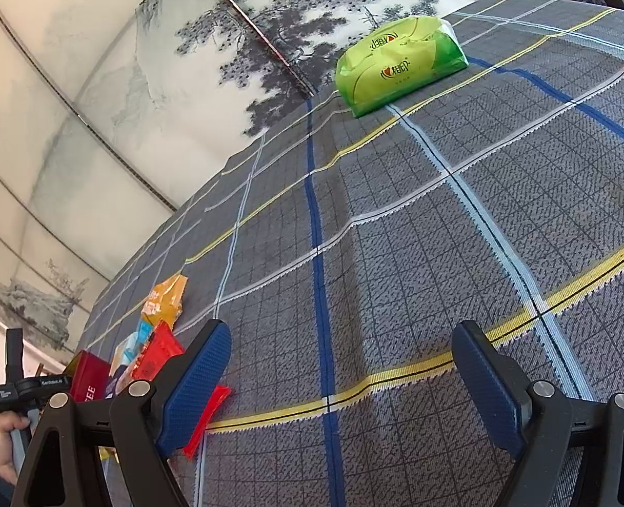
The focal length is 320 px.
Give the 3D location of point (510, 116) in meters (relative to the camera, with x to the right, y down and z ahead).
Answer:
(0.134, -0.092, 0.168)

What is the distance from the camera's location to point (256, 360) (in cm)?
18.9

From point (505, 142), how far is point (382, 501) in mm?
201

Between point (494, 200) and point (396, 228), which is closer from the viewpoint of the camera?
point (494, 200)

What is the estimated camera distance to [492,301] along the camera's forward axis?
11.4 centimetres

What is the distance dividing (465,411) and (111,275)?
1.24 meters

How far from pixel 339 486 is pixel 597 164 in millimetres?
196

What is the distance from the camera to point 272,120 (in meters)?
0.68

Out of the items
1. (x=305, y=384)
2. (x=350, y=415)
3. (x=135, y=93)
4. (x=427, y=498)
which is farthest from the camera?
(x=135, y=93)

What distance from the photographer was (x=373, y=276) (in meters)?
0.17

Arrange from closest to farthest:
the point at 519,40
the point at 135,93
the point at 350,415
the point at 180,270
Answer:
1. the point at 350,415
2. the point at 519,40
3. the point at 180,270
4. the point at 135,93

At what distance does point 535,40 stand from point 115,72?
825mm

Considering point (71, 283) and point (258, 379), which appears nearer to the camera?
point (258, 379)

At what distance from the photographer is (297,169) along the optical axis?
0.34m

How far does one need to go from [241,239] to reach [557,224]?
277 millimetres

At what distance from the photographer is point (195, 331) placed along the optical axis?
0.879ft

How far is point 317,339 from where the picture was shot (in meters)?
0.17

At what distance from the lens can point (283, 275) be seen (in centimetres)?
23.0

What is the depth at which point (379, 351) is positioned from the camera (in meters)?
0.14

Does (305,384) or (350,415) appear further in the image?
(305,384)

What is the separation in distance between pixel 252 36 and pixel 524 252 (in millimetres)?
664

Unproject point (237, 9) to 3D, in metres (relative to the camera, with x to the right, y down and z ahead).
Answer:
(-0.169, -0.500, 0.500)

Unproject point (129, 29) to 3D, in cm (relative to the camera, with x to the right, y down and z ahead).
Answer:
(-43.6, -49.8, 49.8)
